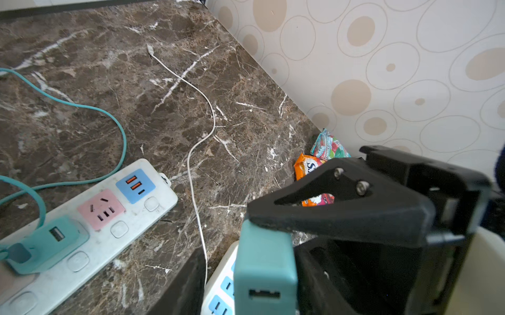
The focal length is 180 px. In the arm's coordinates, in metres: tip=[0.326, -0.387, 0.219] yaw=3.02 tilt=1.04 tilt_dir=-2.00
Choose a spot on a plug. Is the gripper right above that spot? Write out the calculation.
Plug: pixel (265, 272)
Going straight down, the gripper lands at: (248, 259)
Gap right in the image ≈ -0.006 m, after correcting for the viewing angle (in raw pixels, the point is right of the landing spot)
Gap up in the image ≈ -0.005 m
Image right, in the arm's axes = (cos(yaw), sin(yaw)) = (cos(3.02), sin(3.02)) = (-0.993, 0.121)
Image up, in the arm's axes = (-sin(yaw), cos(yaw)) = (-0.121, -0.993)
Move = gap right × image right + gap up × image up = -0.006 × (-0.993, 0.121) + (-0.005) × (-0.121, -0.993) = (0.007, 0.004) m
Target = tip + move = (0.326, -0.387) + (0.007, 0.004) = (0.333, -0.383) m
Distance to move = √(0.007² + 0.004²) = 0.008 m
Lined up (within 0.02 m)? 0.008 < 0.02, so yes
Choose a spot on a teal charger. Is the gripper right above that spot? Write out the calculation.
Teal charger: pixel (46, 243)
Going straight down, the gripper lands at: (248, 259)
Gap right in the image ≈ -0.128 m
Gap up in the image ≈ 0.014 m
Image right, in the arm's axes = (cos(yaw), sin(yaw)) = (cos(3.02), sin(3.02)) = (-0.993, 0.121)
Image up, in the arm's axes = (-sin(yaw), cos(yaw)) = (-0.121, -0.993)
Move = gap right × image right + gap up × image up = -0.128 × (-0.993, 0.121) + 0.014 × (-0.121, -0.993) = (0.125, -0.029) m
Target = tip + move = (0.326, -0.387) + (0.125, -0.029) = (0.451, -0.416) m
Distance to move = √(0.125² + (-0.029)²) = 0.128 m
Lined up (within 0.02 m)? 0.128 ≥ 0.02, so no
